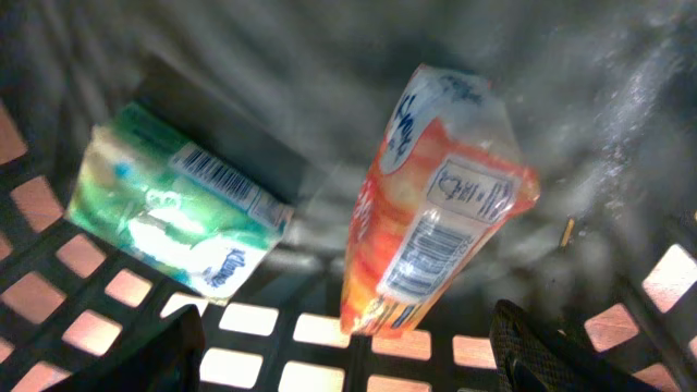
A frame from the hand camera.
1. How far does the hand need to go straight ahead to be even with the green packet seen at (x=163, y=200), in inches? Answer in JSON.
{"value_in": 1.7}
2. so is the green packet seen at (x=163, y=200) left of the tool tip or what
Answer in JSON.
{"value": true}
